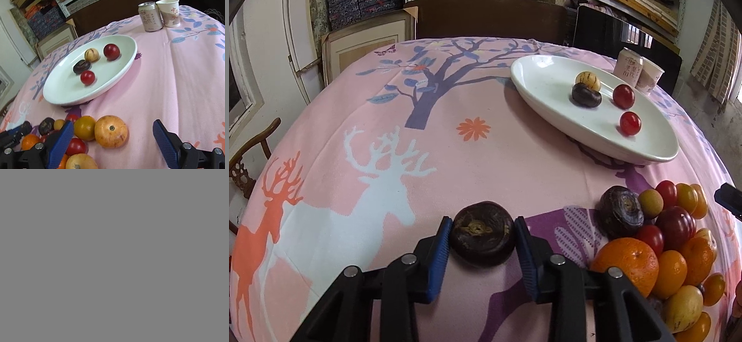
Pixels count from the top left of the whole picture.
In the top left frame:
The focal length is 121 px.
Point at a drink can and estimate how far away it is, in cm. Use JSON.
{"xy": [150, 16], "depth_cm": 29.6}
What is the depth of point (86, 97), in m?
0.186
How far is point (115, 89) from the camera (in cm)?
22.3
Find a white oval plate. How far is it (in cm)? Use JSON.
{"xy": [66, 91], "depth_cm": 27.5}
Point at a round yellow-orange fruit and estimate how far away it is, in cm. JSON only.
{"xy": [111, 131], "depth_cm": 13.8}
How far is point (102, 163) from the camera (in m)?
0.138
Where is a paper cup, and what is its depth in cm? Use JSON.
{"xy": [170, 12], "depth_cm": 26.7}
